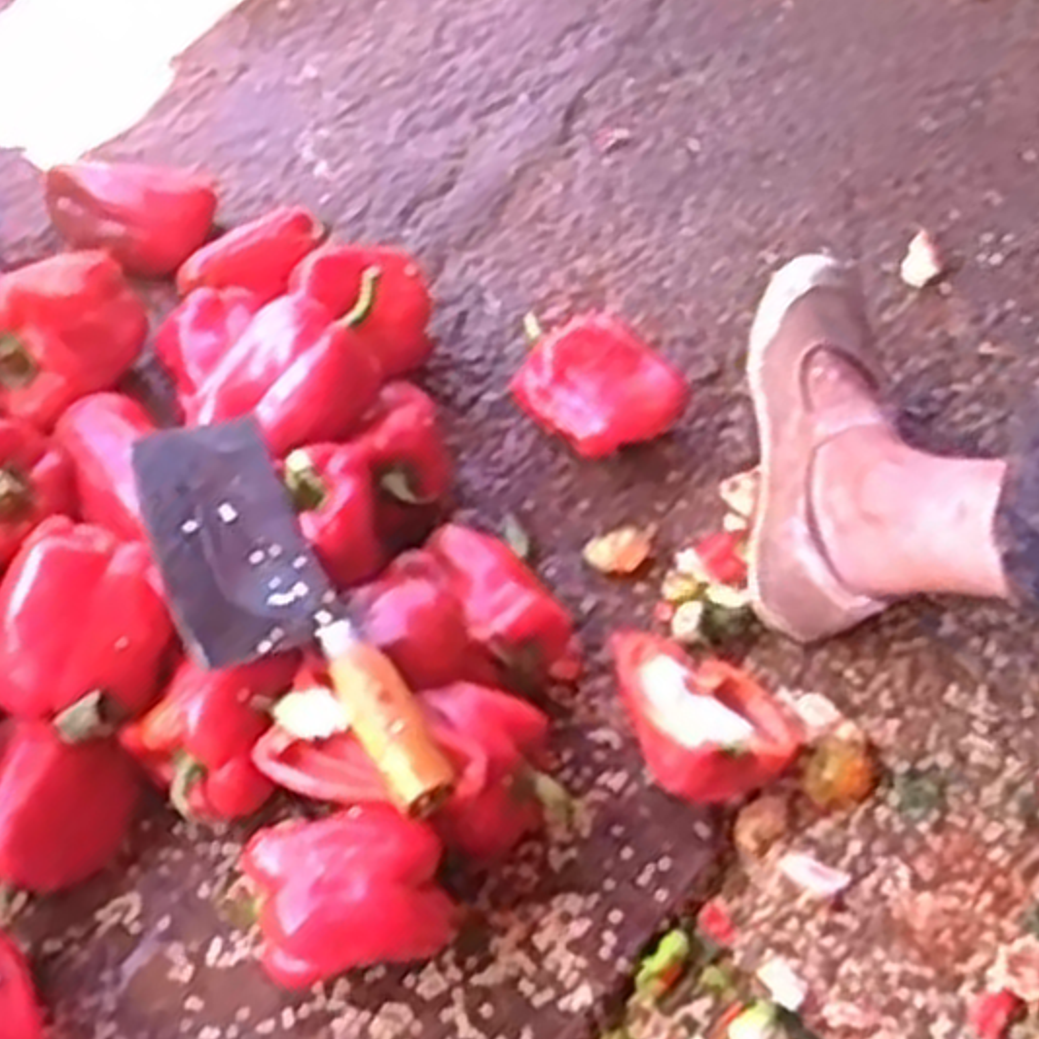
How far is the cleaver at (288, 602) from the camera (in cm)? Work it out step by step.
Endpoints: (186, 428), (411, 816)
Actual span: about 22.8 cm
Apparent span = sqrt((411 - 186)^2 + (816 - 428)^2) = 449 px
Focal length: about 1500 px
Distance from the camera = focal length * actual span / apparent span = 1500 * 22.8 / 449 = 76.2 cm
